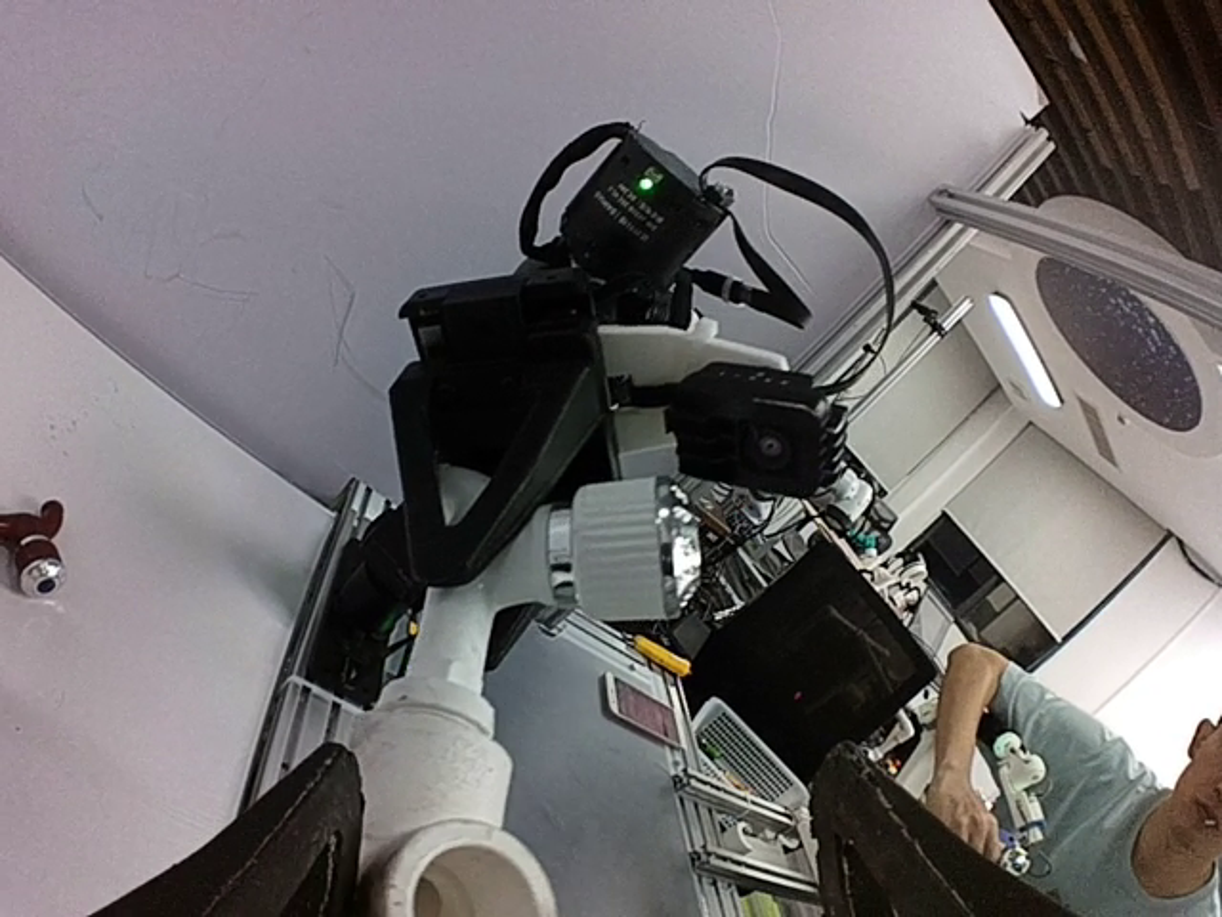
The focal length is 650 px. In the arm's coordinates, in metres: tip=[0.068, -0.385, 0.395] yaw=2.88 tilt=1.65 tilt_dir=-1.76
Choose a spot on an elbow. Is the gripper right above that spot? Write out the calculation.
Elbow: pixel (451, 843)
Spot straight below the gripper: (480, 853)
Gap right in the picture ≈ -0.007 m
Gap up in the picture ≈ -0.002 m
Picture right, in the arm's axes = (cos(yaw), sin(yaw)) = (cos(2.88), sin(2.88)) = (-0.966, 0.259)
Picture up, in the arm's axes = (-sin(yaw), cos(yaw)) = (-0.259, -0.966)
Move = gap right × picture right + gap up × picture up = -0.007 × (-0.966, 0.259) + (-0.002) × (-0.259, -0.966) = (0.007, 0.000) m
Target = tip + move = (0.068, -0.385) + (0.007, 0.000) = (0.075, -0.385) m
Length of the move = √(0.007² + 0.000²) = 0.007 m
Lined up (within 0.02 m)? 0.007 < 0.02, so yes
